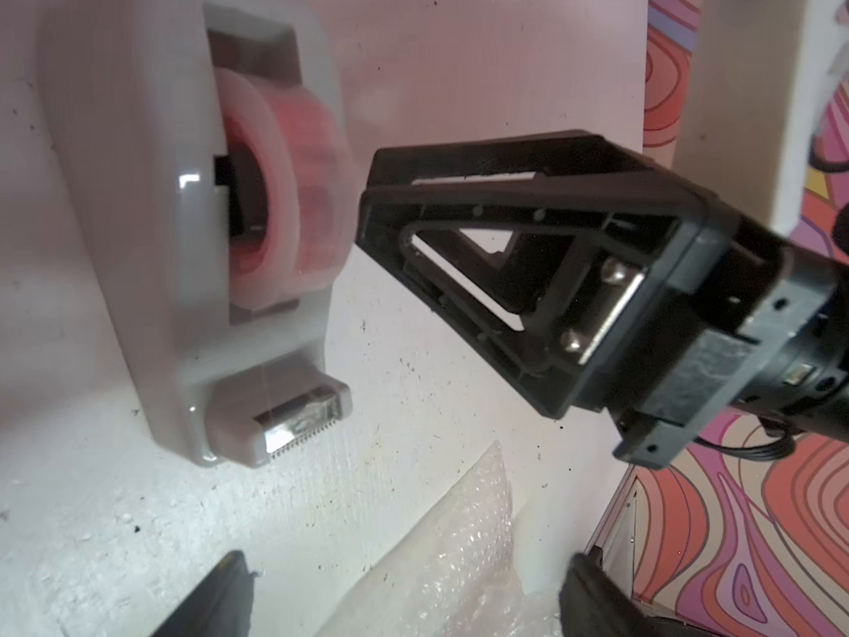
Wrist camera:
- In photo terms, if a rope tied to the tape roll is pulled leftwards, does the tape roll move away from the centre or toward the centre?
- away from the centre
- Of the two sideways gaps around the tape roll, is the gap to the left border the larger one?
- no
